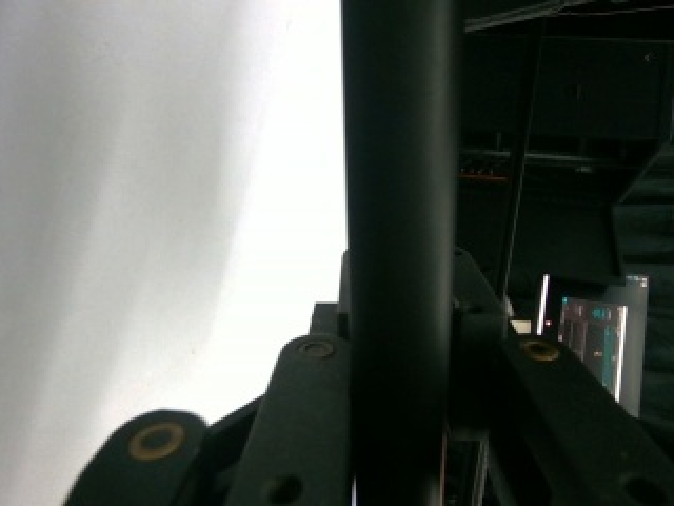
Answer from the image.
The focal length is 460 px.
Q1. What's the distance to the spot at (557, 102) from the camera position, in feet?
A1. 5.0 ft

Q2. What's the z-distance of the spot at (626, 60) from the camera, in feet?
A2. 4.8 ft

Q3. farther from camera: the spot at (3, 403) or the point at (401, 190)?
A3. the spot at (3, 403)

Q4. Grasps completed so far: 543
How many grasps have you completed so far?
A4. 543 grasps

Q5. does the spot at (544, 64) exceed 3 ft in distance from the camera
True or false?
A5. true

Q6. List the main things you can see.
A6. Black gripper parts, a dark rod, a pale surface, a lit screen

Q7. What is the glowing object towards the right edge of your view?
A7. It is a lit screen, seen turned on its side.

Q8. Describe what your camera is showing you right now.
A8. A thick dark rod runs up the middle of the view, with black gripper parts on both sides of it near the bottom. The left side is filled by a bright, pale surface with soft shadows. The right side is a dim area with a lit screen in it.

